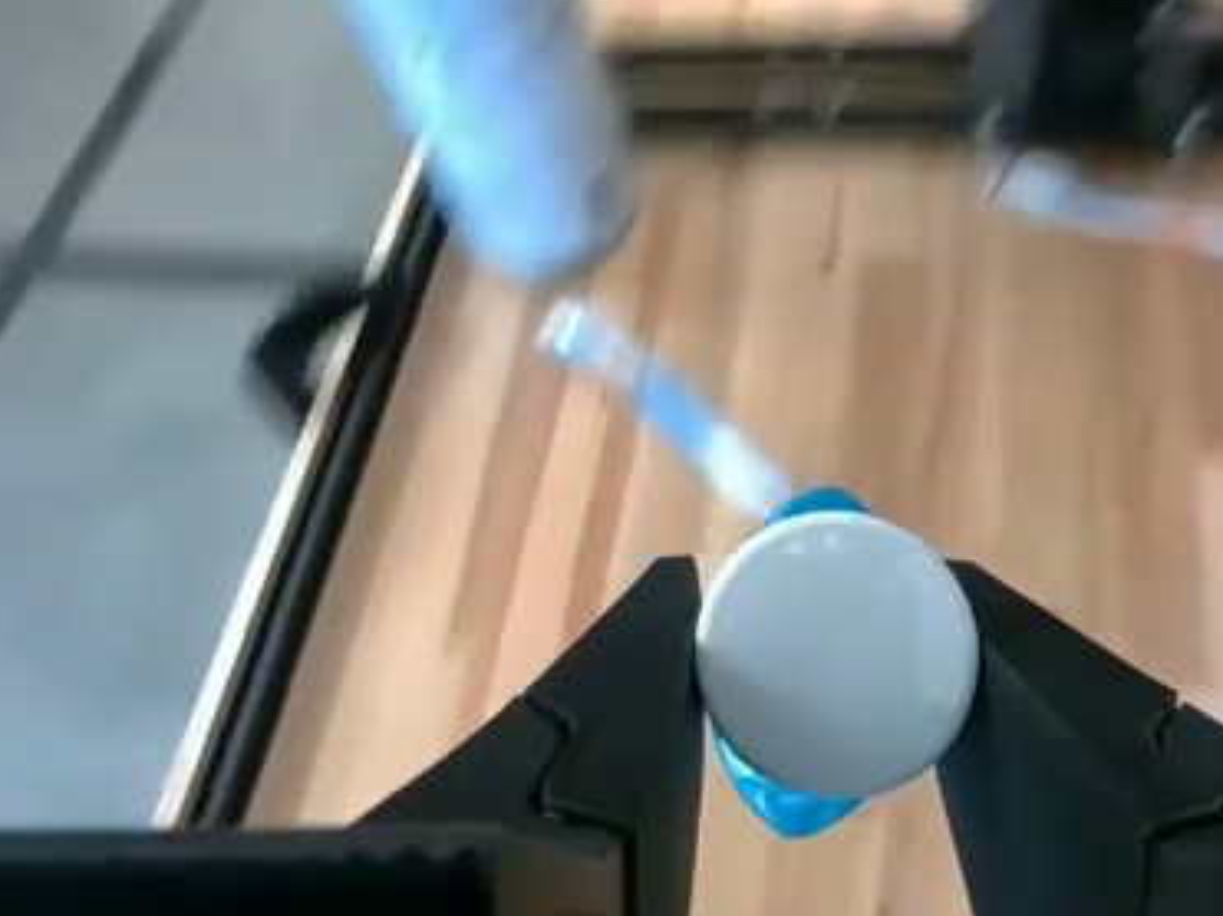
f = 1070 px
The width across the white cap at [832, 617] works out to 2.3 cm.
